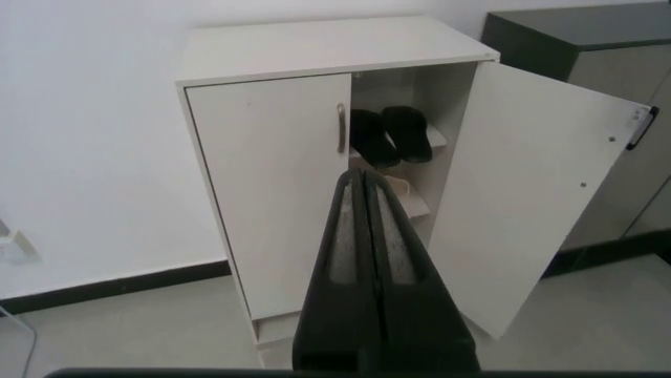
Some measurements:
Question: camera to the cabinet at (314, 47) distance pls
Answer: Roughly 25.2 inches.

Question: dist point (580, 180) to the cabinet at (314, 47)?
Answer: Roughly 21.0 inches.

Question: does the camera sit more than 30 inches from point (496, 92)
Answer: No.

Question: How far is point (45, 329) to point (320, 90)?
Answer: Roughly 48.8 inches.

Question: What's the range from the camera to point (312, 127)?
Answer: Roughly 24.8 inches.

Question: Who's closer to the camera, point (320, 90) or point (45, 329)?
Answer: Point (320, 90).

